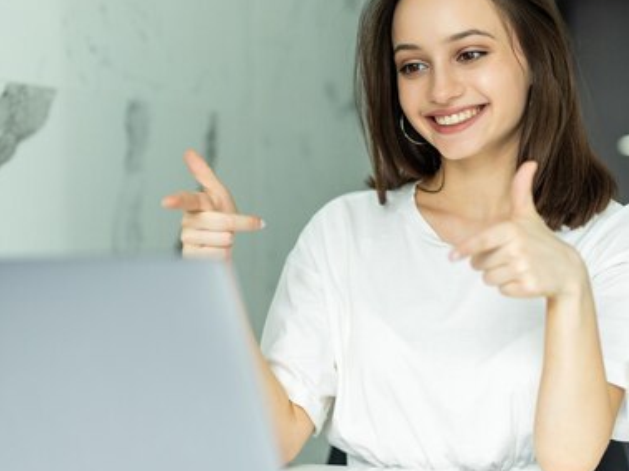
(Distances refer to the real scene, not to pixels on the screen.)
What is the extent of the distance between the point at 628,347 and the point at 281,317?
20.0 inches

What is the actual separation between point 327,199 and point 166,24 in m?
0.91

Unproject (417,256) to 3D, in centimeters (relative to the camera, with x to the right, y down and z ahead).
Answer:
(15, 3, 179)

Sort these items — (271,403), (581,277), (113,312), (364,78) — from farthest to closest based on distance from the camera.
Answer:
(364,78) > (271,403) > (581,277) > (113,312)

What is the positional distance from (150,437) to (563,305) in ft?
2.25

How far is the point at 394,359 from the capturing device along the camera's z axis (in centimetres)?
170

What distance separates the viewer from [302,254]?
1.83 m

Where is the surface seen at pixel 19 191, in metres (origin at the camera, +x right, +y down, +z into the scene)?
(-0.46, -0.07, 1.93)

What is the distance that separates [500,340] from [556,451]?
34cm

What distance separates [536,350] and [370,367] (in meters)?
0.24

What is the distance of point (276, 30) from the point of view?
2816 mm

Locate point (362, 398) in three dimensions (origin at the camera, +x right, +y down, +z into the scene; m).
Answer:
(0.07, 0.23, 1.71)

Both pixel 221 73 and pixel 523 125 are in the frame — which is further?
pixel 221 73

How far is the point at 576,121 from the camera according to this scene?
178 cm

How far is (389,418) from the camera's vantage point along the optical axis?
1.68 m

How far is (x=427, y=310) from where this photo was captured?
1.73 meters

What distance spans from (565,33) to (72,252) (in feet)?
2.93

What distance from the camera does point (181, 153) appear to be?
94.0 inches

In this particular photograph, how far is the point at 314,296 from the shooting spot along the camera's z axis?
1787 mm

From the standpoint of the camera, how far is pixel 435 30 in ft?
5.64

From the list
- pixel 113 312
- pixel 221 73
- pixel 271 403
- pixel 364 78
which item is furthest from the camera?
pixel 221 73

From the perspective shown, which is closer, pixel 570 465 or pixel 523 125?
pixel 570 465
